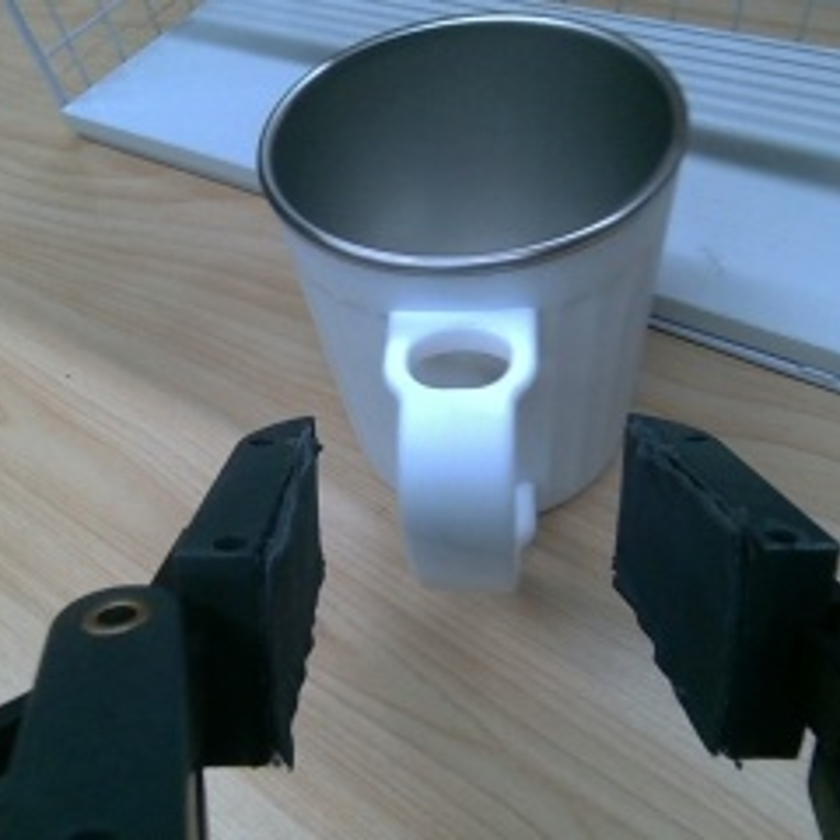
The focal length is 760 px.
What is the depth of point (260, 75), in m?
0.337
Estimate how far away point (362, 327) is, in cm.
15.8
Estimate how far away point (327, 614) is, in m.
0.204
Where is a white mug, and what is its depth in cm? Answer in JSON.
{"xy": [474, 148], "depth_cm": 18.4}
